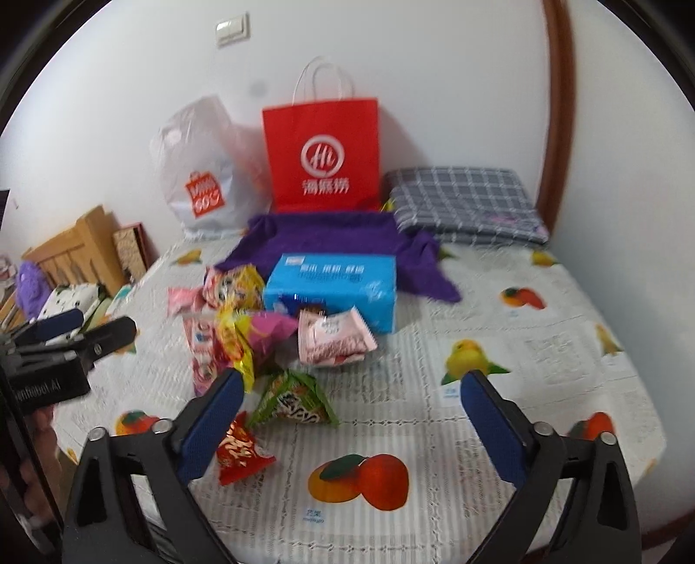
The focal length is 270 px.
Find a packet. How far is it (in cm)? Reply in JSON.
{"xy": [336, 339], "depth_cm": 26.4}
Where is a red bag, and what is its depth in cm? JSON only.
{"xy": [322, 145], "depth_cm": 46.0}
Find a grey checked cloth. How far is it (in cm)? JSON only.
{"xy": [464, 204], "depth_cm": 51.2}
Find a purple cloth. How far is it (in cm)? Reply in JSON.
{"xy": [339, 231], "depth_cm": 52.8}
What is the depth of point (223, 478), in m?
0.17
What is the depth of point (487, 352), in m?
0.28
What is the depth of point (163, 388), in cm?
24.8
